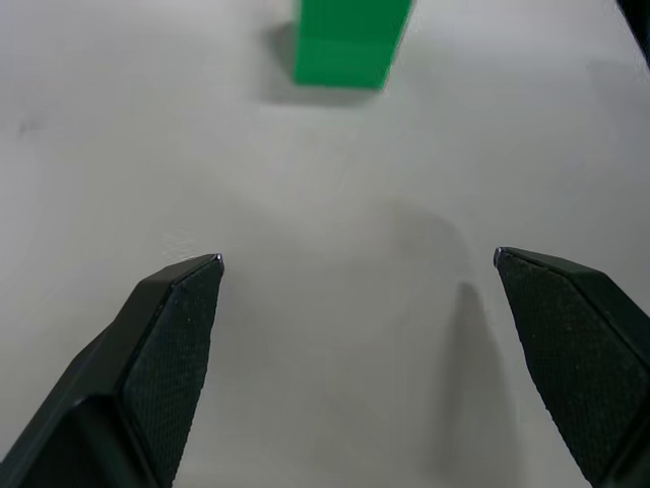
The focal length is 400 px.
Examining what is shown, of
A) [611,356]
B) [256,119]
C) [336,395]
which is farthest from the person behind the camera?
[256,119]

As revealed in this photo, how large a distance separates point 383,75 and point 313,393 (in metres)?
0.098

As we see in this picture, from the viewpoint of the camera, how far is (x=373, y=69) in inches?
4.94

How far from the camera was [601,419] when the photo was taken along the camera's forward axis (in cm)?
6.3

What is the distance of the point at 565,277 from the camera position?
0.240ft

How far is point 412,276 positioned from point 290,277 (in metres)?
0.033

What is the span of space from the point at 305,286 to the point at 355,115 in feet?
0.198

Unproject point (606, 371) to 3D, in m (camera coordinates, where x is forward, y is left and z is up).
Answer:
(0.062, -0.044, -0.020)

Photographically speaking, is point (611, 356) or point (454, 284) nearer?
point (611, 356)

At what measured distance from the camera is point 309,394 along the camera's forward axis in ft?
0.300

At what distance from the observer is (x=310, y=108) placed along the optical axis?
0.128 m

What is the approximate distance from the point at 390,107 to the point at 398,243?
0.049m

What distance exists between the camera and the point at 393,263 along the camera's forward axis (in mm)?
109

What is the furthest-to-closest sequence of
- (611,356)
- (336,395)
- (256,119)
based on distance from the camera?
(256,119)
(336,395)
(611,356)

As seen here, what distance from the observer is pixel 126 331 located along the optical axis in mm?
63

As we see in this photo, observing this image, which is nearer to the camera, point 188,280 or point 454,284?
point 188,280

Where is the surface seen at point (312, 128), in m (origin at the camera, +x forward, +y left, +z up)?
(0.125, 0.004, 0.036)

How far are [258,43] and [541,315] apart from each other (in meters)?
0.119

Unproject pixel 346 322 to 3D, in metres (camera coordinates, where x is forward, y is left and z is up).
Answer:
(0.101, -0.006, -0.020)

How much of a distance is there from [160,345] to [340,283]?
0.051 m

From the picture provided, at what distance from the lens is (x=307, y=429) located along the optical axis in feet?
0.288

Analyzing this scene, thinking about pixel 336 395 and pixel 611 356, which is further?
pixel 336 395

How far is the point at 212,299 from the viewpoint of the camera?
93 millimetres
